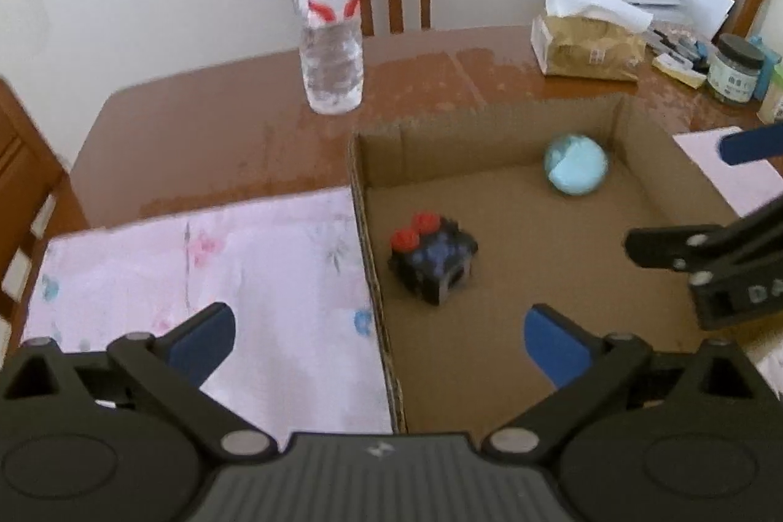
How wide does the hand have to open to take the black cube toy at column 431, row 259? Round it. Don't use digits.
Five centimetres.

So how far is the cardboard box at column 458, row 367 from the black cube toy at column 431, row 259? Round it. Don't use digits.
Seven centimetres.

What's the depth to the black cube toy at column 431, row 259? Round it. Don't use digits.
Twenty-eight centimetres.

